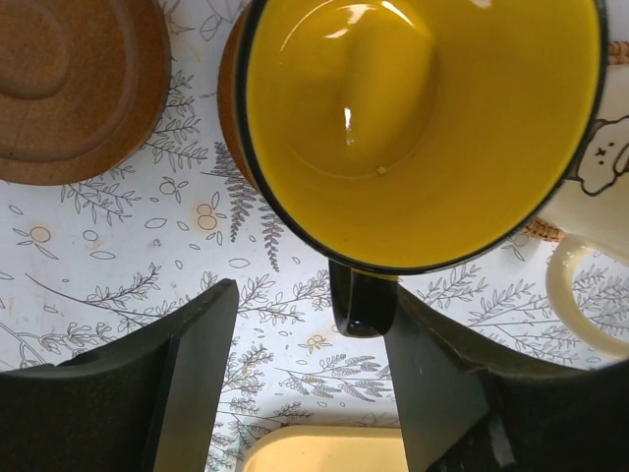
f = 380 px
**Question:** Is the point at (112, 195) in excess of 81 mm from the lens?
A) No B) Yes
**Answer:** B

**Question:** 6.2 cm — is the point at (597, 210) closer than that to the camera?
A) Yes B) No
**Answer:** B

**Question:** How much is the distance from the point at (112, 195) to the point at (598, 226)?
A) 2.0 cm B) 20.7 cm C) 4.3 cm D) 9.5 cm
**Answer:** B

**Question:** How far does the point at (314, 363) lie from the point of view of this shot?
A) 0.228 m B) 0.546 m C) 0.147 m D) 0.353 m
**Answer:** A

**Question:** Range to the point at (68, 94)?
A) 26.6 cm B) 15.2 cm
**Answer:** B

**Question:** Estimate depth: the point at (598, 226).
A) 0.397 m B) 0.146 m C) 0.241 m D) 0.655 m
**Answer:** B

